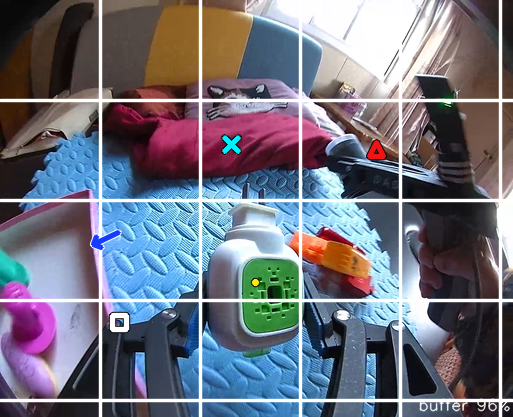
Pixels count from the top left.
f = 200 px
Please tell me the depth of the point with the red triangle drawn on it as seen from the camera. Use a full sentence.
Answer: In camera coordinates, the point with the red triangle drawn on it has a depth of 1032 mm.
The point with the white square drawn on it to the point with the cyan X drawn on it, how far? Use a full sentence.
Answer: Measured in 3D, the distance from the point with the white square drawn on it to the point with the cyan X drawn on it is 248 mm.
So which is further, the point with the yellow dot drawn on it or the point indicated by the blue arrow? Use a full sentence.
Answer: Of the point with the yellow dot drawn on it and the point indicated by the blue arrow, the one with the larger depth is the point indicated by the blue arrow.
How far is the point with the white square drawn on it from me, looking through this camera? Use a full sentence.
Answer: The point with the white square drawn on it is at a depth of 63 mm.
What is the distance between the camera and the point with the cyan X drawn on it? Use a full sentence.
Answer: Looking through the camera, the point with the cyan X drawn on it is about 257 mm away.
